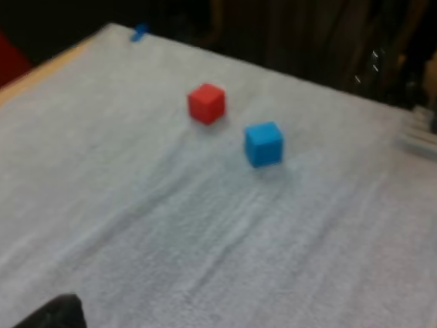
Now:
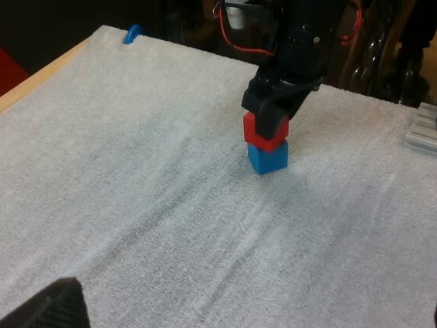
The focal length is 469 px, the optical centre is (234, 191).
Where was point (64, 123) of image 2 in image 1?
[66, 115]
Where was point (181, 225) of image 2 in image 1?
[174, 213]
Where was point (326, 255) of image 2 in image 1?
[314, 246]
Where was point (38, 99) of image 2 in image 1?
[42, 92]
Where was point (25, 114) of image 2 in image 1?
[29, 105]
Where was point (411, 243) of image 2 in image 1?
[398, 237]
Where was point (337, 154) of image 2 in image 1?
[331, 152]
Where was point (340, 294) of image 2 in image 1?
[326, 282]
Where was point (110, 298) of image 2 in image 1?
[101, 278]
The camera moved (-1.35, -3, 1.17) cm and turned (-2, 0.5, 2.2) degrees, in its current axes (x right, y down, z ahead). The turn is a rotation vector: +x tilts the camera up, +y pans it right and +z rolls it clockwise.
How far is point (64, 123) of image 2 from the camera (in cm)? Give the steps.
Same point in image 1: (66, 115)
Lens distortion: small
With the camera's turn undone = (66, 115) rotated by (2, -0.5, -2.2) degrees = (57, 104)
Shift in y = 104 - 123 = -19 px
Pixels from centre = 104 - 191 = -87 px
Depth = (focal length * move down - pixels from centre * move ahead) / shift = (469 * (-3) - (-87) * 1.17) / (-19) = (-1407 - (-101.79)) / (-19) = -1305.21 / (-19) = 68.7 cm
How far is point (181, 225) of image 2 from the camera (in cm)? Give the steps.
Same point in image 1: (174, 213)
Lens distortion: small
With the camera's turn undone = (174, 213) rotated by (2, -0.5, -2.2) degrees = (170, 199)
Shift in y = 199 - 225 = -26 px
Pixels from centre = 199 - 191 = 8 px
Depth = (focal length * move down - pixels from centre * move ahead) / shift = (469 * (-3) - 8 * 1.17) / (-26) = (-1407 - 9.36) / (-26) = -1416.36 / (-26) = 54.5 cm
